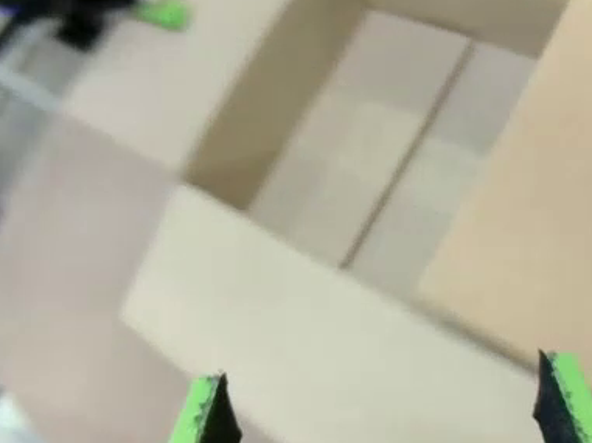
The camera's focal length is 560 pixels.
<question>Range to point (257, 198)?
A) 118.4 centimeters B) 54.8 centimeters</question>
<answer>B</answer>
<question>Range to point (224, 355)?
A) 168.3 centimeters B) 39.8 centimeters C) 19.4 centimeters D) 81.9 centimeters</question>
<answer>B</answer>
<question>Range to point (212, 115)?
A) 80.4 centimeters B) 46.0 centimeters</question>
<answer>B</answer>
<question>Range to point (530, 17)?
A) 9.3 centimeters B) 42.0 centimeters C) 4.4 centimeters D) 19.8 centimeters</question>
<answer>B</answer>
<question>Range to point (525, 254)?
A) 30.9 centimeters B) 16.3 centimeters</question>
<answer>A</answer>
